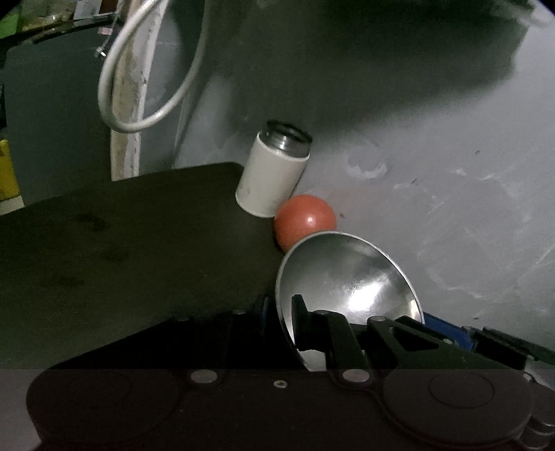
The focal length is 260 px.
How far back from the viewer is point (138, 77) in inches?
15.04

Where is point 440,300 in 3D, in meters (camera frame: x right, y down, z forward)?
(0.174, 0.069, 0.238)

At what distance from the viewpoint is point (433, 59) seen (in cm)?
17.1

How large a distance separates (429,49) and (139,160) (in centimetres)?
59.6

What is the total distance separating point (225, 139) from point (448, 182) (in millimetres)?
354

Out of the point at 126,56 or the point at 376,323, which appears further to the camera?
the point at 126,56

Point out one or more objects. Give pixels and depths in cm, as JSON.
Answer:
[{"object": "dark bench", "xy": [121, 243], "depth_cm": 21.9}]

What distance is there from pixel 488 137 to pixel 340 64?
0.582ft

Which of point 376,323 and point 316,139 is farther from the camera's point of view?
point 316,139

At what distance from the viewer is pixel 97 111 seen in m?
0.629

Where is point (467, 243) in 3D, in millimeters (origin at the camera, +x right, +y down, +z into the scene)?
(182, 6, 205)

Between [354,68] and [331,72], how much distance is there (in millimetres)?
31

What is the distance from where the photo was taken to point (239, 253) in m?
0.272

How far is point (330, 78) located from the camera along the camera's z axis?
25.7cm

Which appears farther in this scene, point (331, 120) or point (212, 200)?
point (212, 200)

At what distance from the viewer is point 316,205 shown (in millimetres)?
275

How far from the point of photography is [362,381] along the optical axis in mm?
56

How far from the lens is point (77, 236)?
19.8 centimetres
